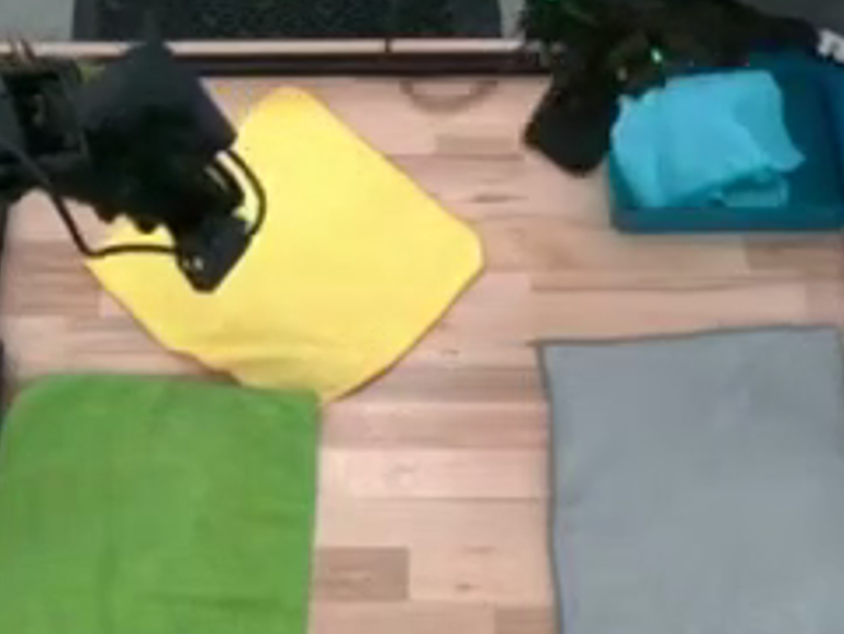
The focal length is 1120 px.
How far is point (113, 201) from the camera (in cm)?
80.6
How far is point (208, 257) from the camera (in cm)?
81.5
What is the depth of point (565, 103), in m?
0.824
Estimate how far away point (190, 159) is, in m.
0.825
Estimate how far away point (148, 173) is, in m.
0.812
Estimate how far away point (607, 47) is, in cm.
78.6
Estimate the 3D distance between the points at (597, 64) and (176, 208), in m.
0.333
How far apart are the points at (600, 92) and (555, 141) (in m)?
0.054
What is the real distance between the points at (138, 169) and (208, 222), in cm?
6.3
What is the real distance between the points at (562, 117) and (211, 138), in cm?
25.9
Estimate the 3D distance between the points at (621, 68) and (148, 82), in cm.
32.8
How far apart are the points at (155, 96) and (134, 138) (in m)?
0.038
